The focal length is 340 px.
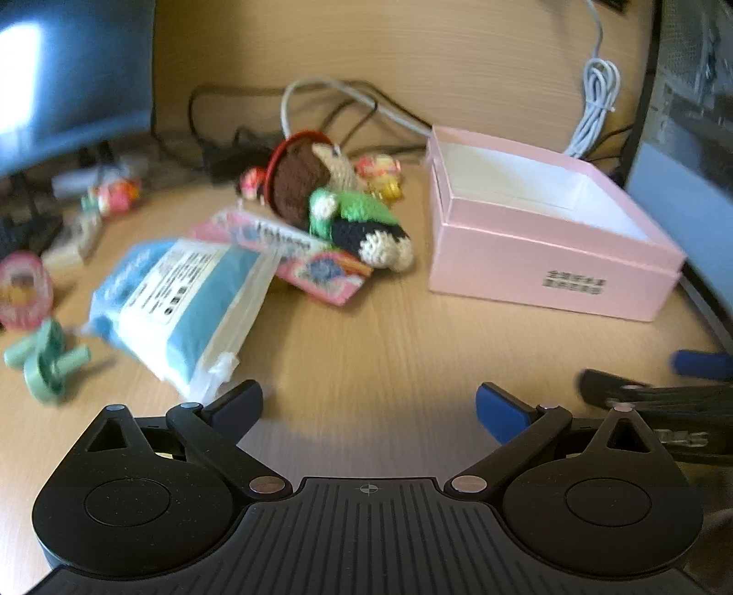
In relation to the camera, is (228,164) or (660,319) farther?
(228,164)

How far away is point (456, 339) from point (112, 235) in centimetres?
31.2

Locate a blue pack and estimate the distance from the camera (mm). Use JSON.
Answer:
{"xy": [183, 301], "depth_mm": 139}

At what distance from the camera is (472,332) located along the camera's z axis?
0.197m

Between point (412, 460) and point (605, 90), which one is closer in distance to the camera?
point (412, 460)

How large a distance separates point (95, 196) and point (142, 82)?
14.6 centimetres

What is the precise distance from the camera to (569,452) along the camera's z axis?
0.259 feet

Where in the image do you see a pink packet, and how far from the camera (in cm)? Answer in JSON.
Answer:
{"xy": [315, 265], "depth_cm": 20.2}

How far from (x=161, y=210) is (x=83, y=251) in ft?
0.301

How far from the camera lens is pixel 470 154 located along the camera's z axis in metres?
0.318

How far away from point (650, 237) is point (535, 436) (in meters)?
0.220

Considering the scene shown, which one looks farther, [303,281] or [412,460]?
[303,281]

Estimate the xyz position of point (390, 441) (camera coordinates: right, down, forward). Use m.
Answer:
(0.009, 0.063, 0.145)

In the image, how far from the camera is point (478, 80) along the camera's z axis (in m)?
0.319

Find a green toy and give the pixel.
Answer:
[46,366]

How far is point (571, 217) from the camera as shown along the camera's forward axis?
1.053 feet

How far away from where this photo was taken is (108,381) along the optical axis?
149 mm

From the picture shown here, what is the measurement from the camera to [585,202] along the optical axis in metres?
0.298

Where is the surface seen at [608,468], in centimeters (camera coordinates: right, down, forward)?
(5.3, 3.7, 5.5)

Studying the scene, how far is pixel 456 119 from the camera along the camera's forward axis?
0.354 metres

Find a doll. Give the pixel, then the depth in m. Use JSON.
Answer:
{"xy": [348, 205], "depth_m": 0.199}
